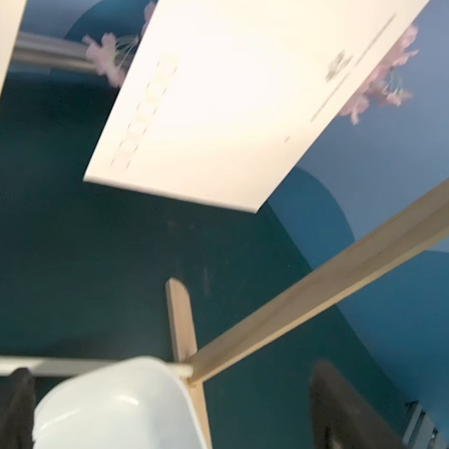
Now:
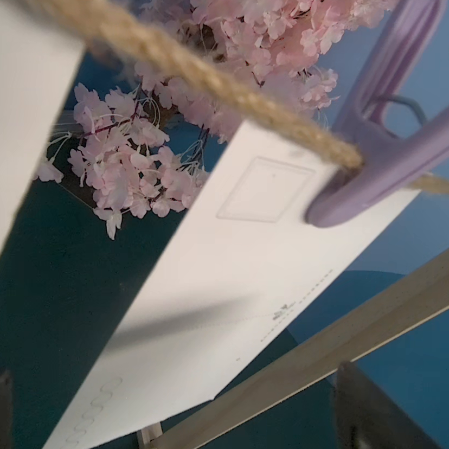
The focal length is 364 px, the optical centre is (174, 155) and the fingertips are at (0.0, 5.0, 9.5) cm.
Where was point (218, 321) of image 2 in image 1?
[275, 32]
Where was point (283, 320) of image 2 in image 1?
[338, 90]
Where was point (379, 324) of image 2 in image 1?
[444, 210]
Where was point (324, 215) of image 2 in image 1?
out of view
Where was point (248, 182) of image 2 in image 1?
out of view
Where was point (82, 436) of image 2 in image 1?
[127, 166]
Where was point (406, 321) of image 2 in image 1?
out of view
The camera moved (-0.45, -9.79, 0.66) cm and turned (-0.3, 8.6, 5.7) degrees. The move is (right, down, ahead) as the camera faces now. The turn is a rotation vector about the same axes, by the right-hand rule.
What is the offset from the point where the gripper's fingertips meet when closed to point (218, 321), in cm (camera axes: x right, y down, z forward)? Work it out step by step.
In image 1: (275, 32)
Lens distortion: small
With the camera's turn undone = (275, 32) rotated by (0.3, -8.6, -5.7) degrees = (206, 27)
Disparity in y = 27 - 321 = -294 px
Pixels from centre = 27 - 155 = -128 px
Depth = (focal length * move down - pixels from centre * move ahead) / disparity = (364 * (-9.79) - (-128) * 0.66) / (-294) = (-3563.56 - (-84.48)) / (-294) = -3479.08 / (-294) = 11.8 cm
Right of the camera ~ 1.4 cm
Down from the camera ~ 5.0 cm
Offset = (right, down, depth) - fingertips = (1.4, 5.0, 11.8) - (0.0, 5.0, 9.5) = (1.4, 0.0, 2.3) cm
Between the fingers? no
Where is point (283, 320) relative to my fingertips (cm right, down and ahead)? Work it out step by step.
In image 1: (338, 90)
Lens distortion: small
With the camera's turn undone = (338, 90) rotated by (0.3, -8.6, -5.7) degrees = (269, 79)
Disparity in y = 79 - 320 = -241 px
Pixels from centre = 79 - 155 = -76 px
Depth = (focal length * move down - pixels from centre * move ahead) / disparity = (364 * (-9.79) - (-76) * 0.66) / (-241) = (-3563.56 - (-50.16)) / (-241) = -3513.4 / (-241) = 14.6 cm
Right of the camera ~ 4.4 cm
Down from the camera ~ 6.1 cm
Offset = (right, down, depth) - fingertips = (4.4, 6.1, 14.6) - (0.0, 5.0, 9.5) = (4.4, 1.1, 5.1) cm
Between the fingers? no
